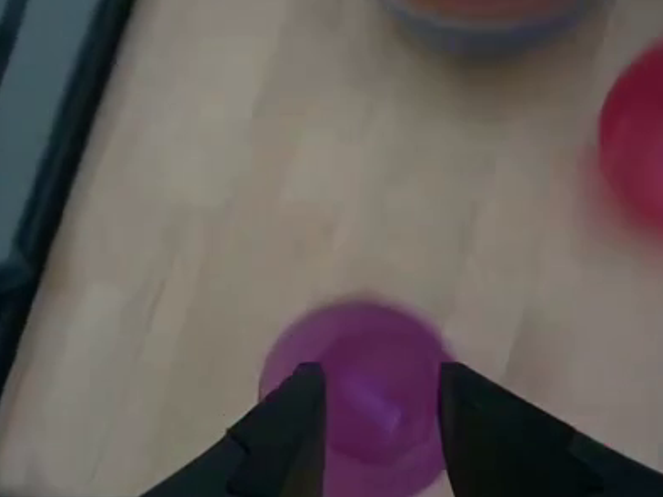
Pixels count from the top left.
> How close are the fingertips to the purple bowl at (359, 406), distance-wise in mm? Leave out the unit.
257
